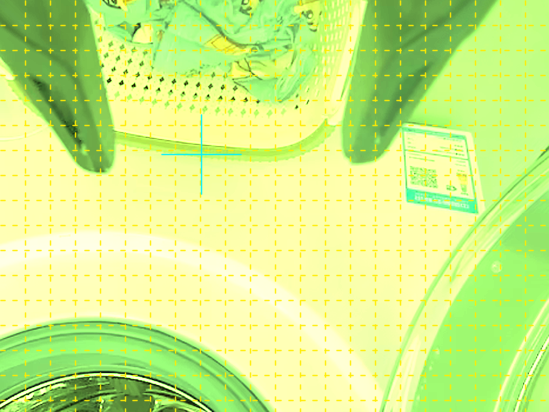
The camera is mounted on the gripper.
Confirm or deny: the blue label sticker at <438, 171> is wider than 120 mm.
no
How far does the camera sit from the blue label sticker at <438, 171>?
537 mm
